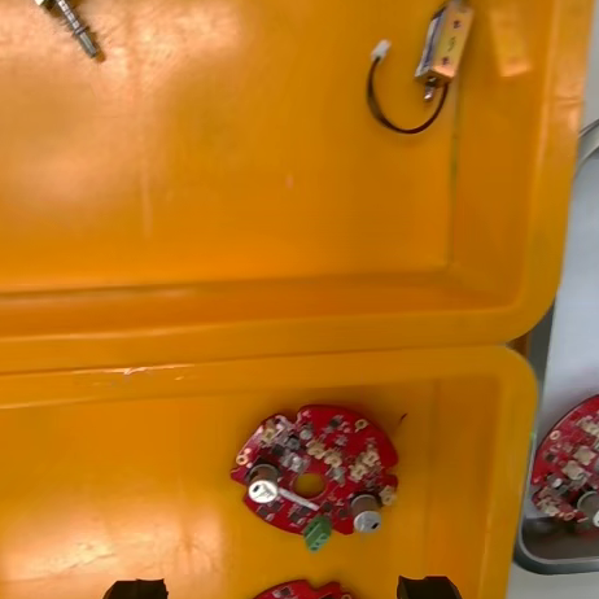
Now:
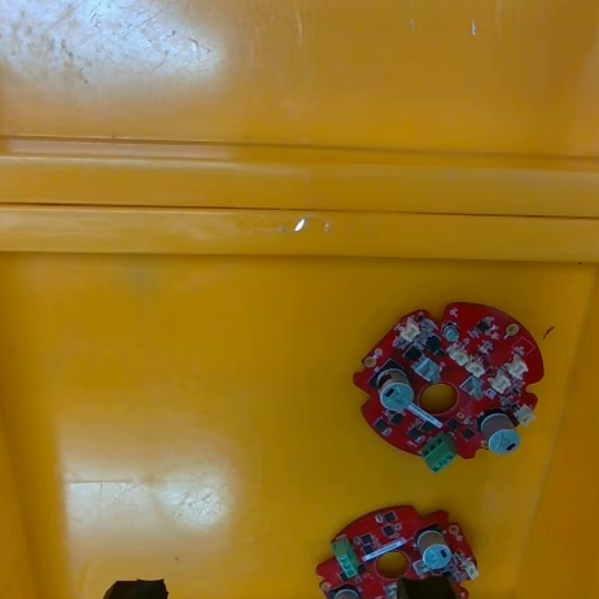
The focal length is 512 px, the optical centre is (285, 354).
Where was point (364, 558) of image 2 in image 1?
out of view
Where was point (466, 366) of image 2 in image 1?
[323, 459]
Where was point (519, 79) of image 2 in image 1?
[335, 217]
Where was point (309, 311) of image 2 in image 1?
[182, 420]
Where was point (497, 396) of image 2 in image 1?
[362, 479]
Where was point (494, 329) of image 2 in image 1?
[345, 425]
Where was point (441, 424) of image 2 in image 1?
[317, 507]
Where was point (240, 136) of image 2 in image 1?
[100, 282]
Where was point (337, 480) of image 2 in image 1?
[232, 562]
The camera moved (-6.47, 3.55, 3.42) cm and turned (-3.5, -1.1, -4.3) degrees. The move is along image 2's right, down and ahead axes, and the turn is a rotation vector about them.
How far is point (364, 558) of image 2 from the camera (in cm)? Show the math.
Same point in image 1: out of view, so can't triangulate
Depth ~ 30.1 cm
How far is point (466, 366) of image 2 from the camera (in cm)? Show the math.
Same point in image 1: (323, 459)
Lens distortion: small
With the camera's turn undone = (323, 459) rotated by (3.5, 1.1, 4.3) degrees = (326, 430)
Disparity in x = 326 - 466 = -140 px
Pixels from centre = 326 - 285 = 41 px
Depth = (focal length * move right - pixels from centre * move ahead) / disparity = (512 * (-6.47) - 41 * 3.42) / (-140) = (-3312.64 - 140.22) / (-140) = -3452.86 / (-140) = 24.7 cm
